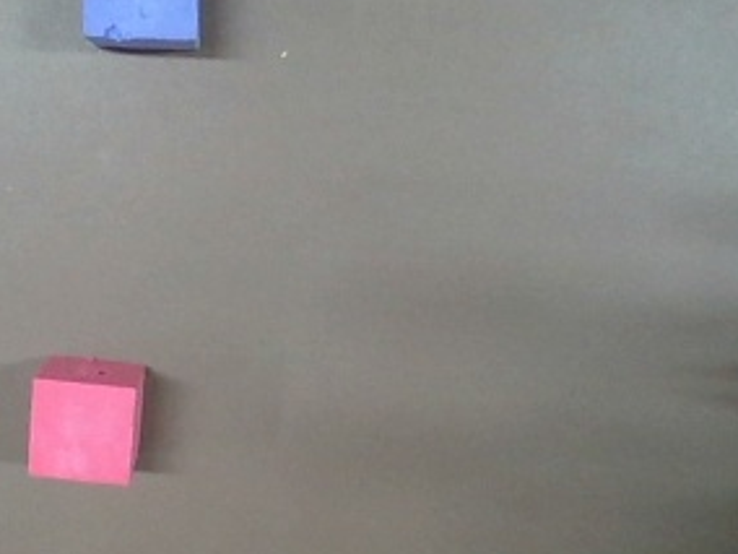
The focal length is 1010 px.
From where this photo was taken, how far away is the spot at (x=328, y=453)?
64.3 centimeters
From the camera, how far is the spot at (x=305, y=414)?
63.8 centimeters
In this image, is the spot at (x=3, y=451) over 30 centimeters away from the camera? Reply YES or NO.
YES
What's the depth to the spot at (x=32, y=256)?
59.9 centimeters
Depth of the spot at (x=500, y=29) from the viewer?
62.3 centimeters
